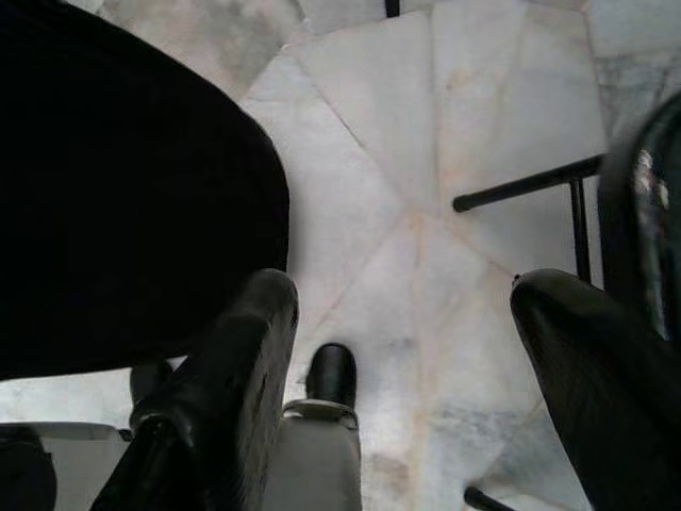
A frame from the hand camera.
What depth would a depth sensor at the camera report for the spot at 604,371? In centimeters, please.
6.6 centimetres from the camera.
Tell me which of the spot at 348,56 and the spot at 549,355 sits nearer to the lens.
The spot at 549,355.
Please tell me the depth of the spot at 530,83 as seen from the camera. In centimeters, please.
66.8 centimetres.
Answer this for the image: the spot at 421,302 closer to the camera than the spot at 659,197?
Nope.
Report the depth value at the spot at 356,143. In centimeters, please.
The spot at 356,143 sits about 67.4 centimetres away.
Measure the straight-line distance from the spot at 659,197 to the spot at 549,355. In centimeters, please.
I get 23.2 centimetres.
